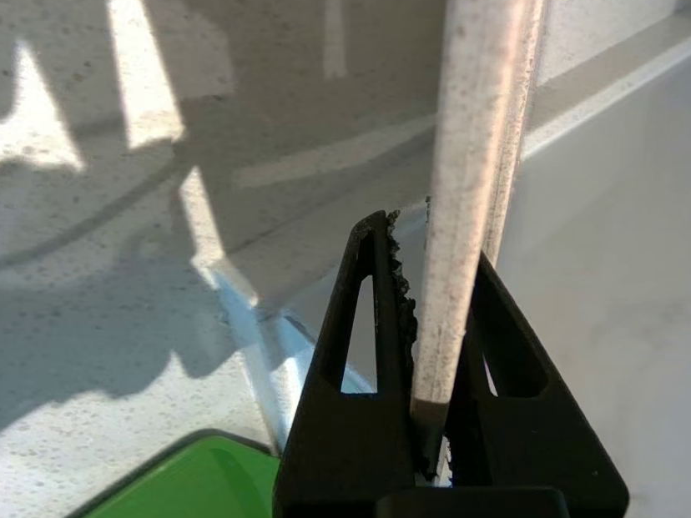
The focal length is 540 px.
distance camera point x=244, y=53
approx. 248 mm
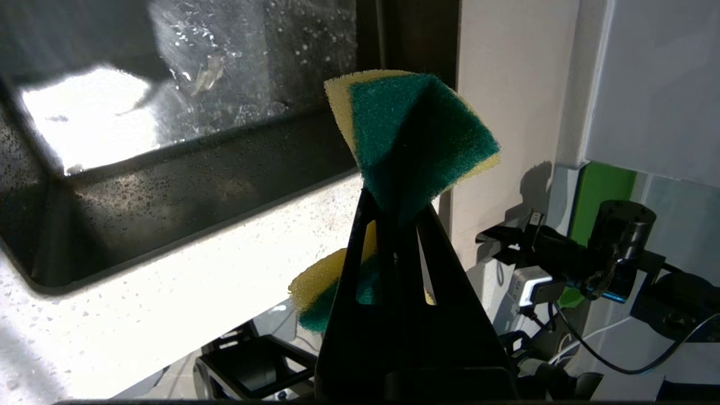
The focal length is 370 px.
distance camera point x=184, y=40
approx. 421 mm
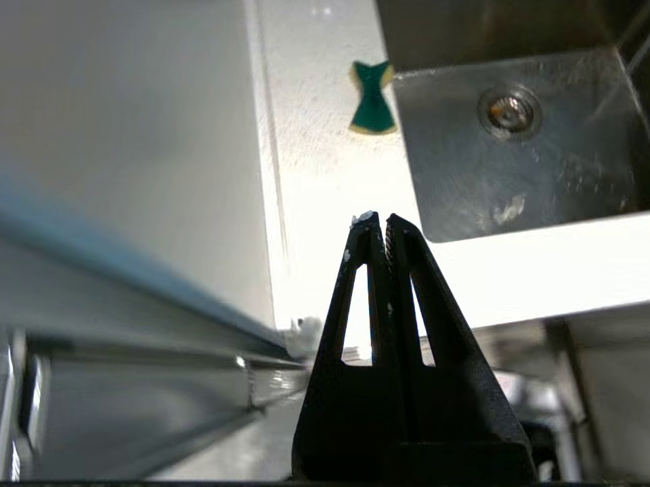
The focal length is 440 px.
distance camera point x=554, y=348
approx. 1264 mm
